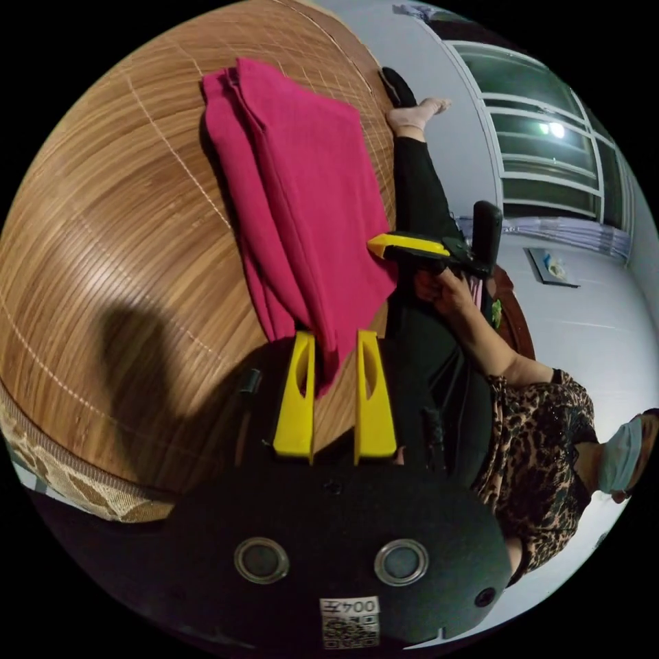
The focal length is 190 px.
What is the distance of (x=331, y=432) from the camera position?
10.83 inches

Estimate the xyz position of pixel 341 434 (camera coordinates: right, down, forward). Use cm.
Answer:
(1.7, 16.5, 30.2)

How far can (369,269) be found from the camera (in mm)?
292

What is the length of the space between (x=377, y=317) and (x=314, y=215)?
237mm

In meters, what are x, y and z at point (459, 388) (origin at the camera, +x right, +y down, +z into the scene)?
(0.280, 0.115, 0.360)

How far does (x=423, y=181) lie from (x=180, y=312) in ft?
2.045

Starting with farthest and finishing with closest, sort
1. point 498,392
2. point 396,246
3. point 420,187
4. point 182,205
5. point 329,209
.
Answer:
1. point 420,187
2. point 498,392
3. point 396,246
4. point 329,209
5. point 182,205

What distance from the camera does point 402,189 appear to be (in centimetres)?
41.9

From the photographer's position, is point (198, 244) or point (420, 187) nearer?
point (198, 244)

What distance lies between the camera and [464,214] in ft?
5.590

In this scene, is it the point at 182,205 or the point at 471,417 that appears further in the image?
the point at 471,417

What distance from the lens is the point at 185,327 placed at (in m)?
0.109

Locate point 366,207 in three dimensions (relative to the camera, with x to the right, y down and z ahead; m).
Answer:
(0.055, -0.201, 0.262)

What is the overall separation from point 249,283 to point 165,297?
0.210ft

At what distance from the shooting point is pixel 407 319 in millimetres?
414

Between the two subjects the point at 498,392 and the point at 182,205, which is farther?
the point at 498,392

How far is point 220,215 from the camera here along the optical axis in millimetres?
117

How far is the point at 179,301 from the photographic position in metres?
0.104

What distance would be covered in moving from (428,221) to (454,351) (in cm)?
33.3

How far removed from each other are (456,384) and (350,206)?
0.406 meters

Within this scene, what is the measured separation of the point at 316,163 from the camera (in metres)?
0.166

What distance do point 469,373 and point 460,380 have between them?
41 mm

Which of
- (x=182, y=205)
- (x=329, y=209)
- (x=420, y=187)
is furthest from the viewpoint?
(x=420, y=187)
